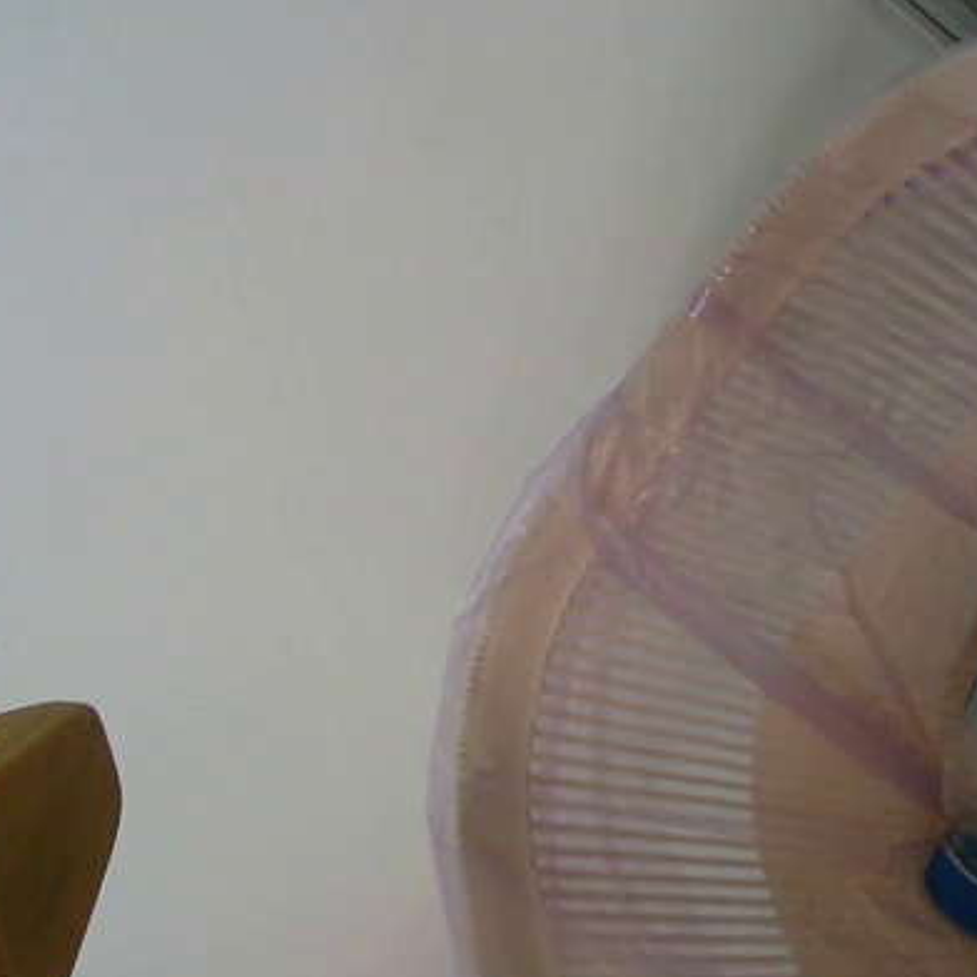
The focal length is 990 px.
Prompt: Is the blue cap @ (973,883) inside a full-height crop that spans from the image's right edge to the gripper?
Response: Yes.

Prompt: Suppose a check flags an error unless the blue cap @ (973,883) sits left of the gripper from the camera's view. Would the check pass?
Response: No.

